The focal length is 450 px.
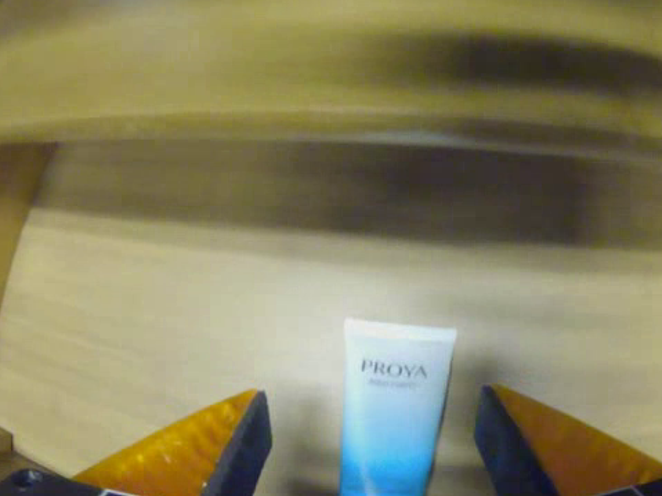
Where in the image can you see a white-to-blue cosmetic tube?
(387, 438)

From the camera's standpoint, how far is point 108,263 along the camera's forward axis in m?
0.222

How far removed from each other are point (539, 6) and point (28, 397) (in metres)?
0.320

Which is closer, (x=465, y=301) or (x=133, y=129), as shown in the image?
(x=133, y=129)

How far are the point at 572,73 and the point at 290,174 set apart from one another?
0.152 meters

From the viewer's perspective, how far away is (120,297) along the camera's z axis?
21.3 cm

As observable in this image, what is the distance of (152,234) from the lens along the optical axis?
0.221 meters

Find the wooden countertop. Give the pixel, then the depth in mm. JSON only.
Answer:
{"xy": [420, 37], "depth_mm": 97}

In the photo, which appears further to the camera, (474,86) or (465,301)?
(465,301)

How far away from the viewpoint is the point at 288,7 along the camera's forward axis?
0.109 m

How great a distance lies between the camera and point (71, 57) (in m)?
0.121

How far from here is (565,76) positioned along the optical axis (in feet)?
0.285

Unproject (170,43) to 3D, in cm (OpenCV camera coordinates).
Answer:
(-4.9, -6.7, 11.2)

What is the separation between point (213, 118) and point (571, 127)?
0.083 meters

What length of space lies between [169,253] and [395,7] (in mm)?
168

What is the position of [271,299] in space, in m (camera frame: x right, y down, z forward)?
(-0.027, 0.026, 0.198)

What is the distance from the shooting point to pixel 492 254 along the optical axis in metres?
0.188

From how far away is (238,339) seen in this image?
195 millimetres

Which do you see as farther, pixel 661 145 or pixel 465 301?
pixel 465 301
